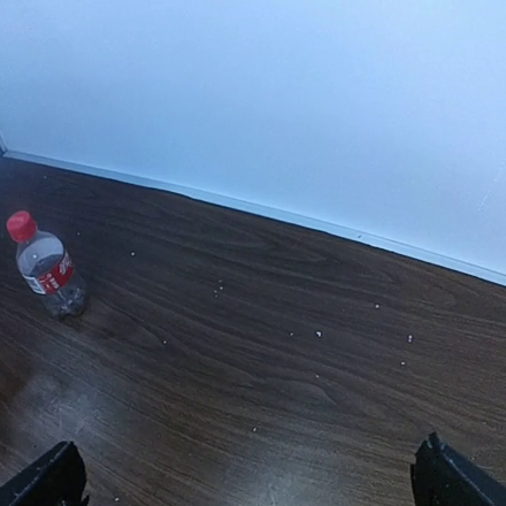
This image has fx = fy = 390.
- With 12 o'clock as straight ahead, which is closer to the direction of the small bottle located at (47, 270) for a viewer in front of the camera looking back at it: 9 o'clock or 3 o'clock?
- 3 o'clock.
- If a left-to-right scan line sweeps across the photo, does it pass the gripper before or after the small bottle located at (47, 270)?
- After.
- Dragging the red cap located at (22, 224) to the left in the image: toward the centre or away from the centre?
- Away from the centre.
